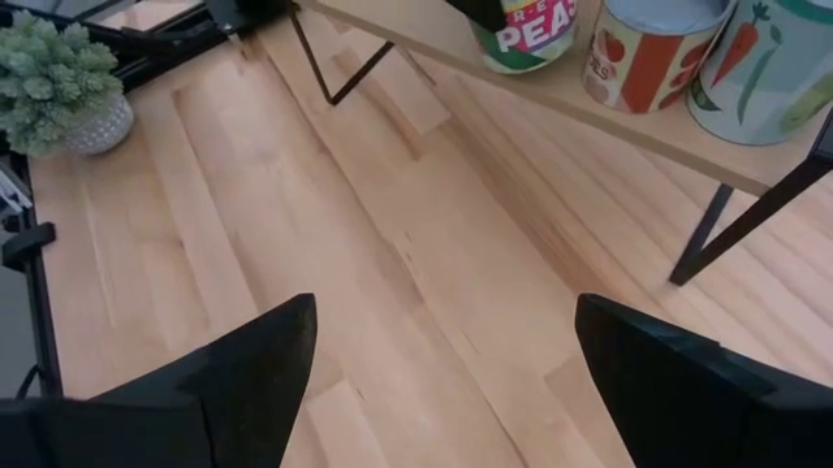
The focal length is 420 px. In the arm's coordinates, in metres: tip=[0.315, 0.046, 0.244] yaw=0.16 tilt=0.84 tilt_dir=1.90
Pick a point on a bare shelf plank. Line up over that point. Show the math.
Bare shelf plank: pixel (423, 25)
Where the gripper would land: (486, 401)
Gap right in the picture ≈ -0.024 m
Gap up in the picture ≈ 0.256 m
Picture right, in the arm's axes = (cos(yaw), sin(yaw)) = (cos(0.16), sin(0.16)) = (0.987, 0.159)
Picture up, in the arm's axes = (-sin(yaw), cos(yaw)) = (-0.159, 0.987)
Move = gap right × picture right + gap up × picture up = -0.024 × (0.987, 0.159) + 0.256 × (-0.159, 0.987) = (-0.064, 0.249) m
Goal = tip + move = (0.315, 0.046) + (-0.064, 0.249) = (0.251, 0.295) m
Distance to move = √((-0.064)² + 0.249²) = 0.257 m
Lined up already (within 0.02 m)? 0.257 ≥ 0.02, so no
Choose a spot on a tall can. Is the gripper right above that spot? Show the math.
Tall can: pixel (530, 43)
Where the gripper would land: (486, 401)
Gap right in the picture ≈ 0.044 m
Gap up in the picture ≈ 0.181 m
Picture right, in the arm's axes = (cos(yaw), sin(yaw)) = (cos(0.16), sin(0.16)) = (0.987, 0.159)
Picture up, in the arm's axes = (-sin(yaw), cos(yaw)) = (-0.159, 0.987)
Move = gap right × picture right + gap up × picture up = 0.044 × (0.987, 0.159) + 0.181 × (-0.159, 0.987) = (0.015, 0.186) m
Goal = tip + move = (0.315, 0.046) + (0.015, 0.186) = (0.330, 0.232) m
Distance to move = √(0.015² + 0.186²) = 0.187 m
Lined up (within 0.02 m)? 0.187 ≥ 0.02, so no
